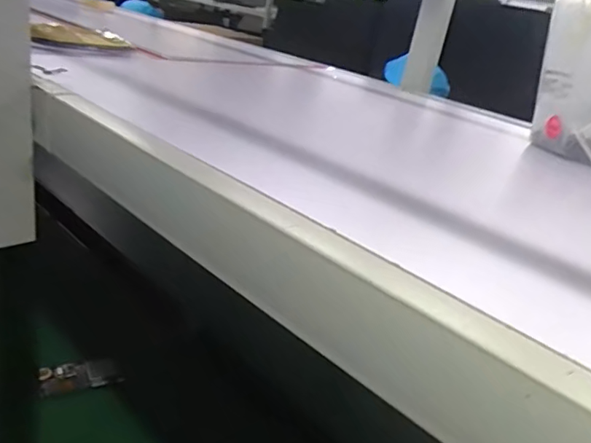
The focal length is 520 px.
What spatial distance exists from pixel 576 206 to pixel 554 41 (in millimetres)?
195

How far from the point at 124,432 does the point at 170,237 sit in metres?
0.539

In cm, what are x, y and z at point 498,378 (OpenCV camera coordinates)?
(7.4, 5.8, 19.0)

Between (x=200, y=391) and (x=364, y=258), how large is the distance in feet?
2.112

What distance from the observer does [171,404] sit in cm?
79.6

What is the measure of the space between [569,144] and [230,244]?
1.456 ft

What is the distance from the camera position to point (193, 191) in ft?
0.994

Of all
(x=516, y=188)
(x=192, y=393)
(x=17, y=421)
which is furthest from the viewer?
(x=192, y=393)

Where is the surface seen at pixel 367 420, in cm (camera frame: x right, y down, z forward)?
(10.3, 28.6, 74.2)

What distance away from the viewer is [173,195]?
31.8 cm

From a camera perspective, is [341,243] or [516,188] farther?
[516,188]

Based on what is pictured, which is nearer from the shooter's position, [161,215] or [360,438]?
[161,215]

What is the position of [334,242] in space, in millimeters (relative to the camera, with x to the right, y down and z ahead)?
(20, 10, 257)

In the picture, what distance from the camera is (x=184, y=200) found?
31.1cm

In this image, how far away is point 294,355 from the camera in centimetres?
82.5

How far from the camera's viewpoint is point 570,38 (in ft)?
1.864

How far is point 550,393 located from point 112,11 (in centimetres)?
149.8

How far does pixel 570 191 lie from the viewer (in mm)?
554

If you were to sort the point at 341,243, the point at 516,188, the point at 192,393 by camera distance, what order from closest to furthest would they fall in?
the point at 341,243 < the point at 516,188 < the point at 192,393

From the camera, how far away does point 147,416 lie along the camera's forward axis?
779mm

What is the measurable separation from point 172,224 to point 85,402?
1.802ft

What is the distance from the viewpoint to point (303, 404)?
2.567ft

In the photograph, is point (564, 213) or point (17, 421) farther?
point (17, 421)
